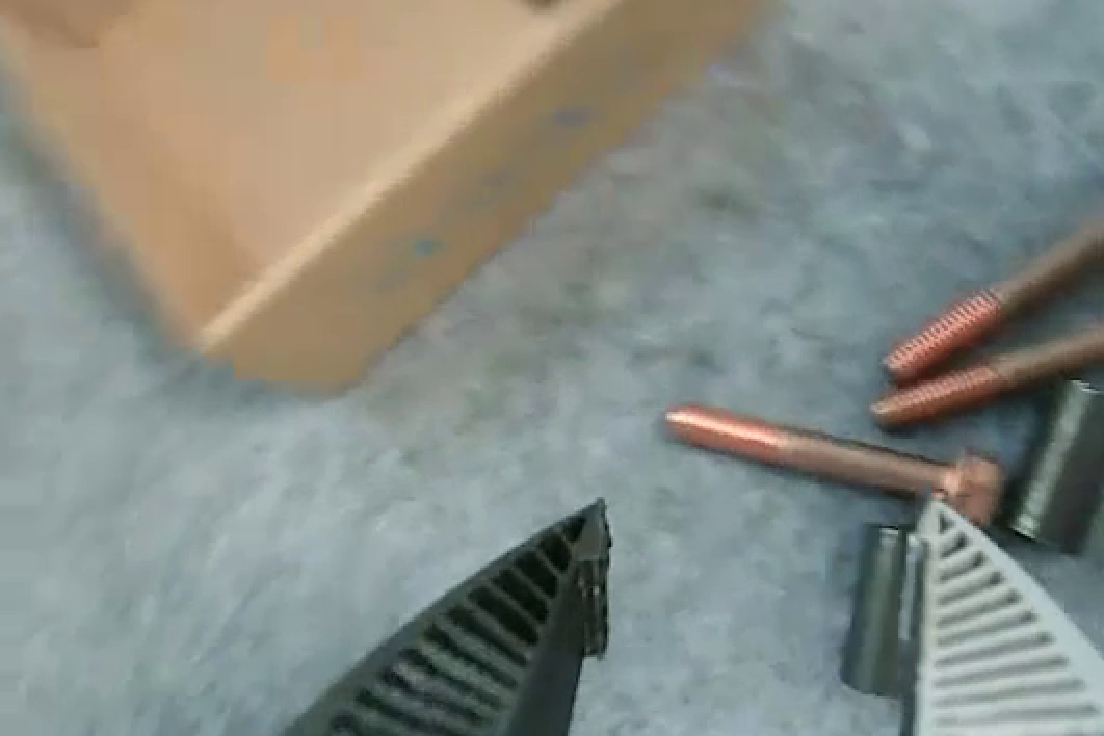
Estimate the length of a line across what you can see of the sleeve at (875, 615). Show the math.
Actual span ≈ 3.6 cm
Edge pixels: (869, 694), (882, 526)
Span in the image = sqrt((882 - 869)^2 + (694 - 526)^2) = 169 px
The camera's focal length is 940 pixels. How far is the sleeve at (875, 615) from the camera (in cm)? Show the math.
Depth = focal length * actual span / span in the image = 940 * 3.6 / 169 = 20.0 cm
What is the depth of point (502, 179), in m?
0.221
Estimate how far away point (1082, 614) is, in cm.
20.3
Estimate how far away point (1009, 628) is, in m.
0.098
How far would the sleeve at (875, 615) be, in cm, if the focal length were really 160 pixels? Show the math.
Depth = focal length * actual span / span in the image = 160 * 3.6 / 169 = 3.4 cm
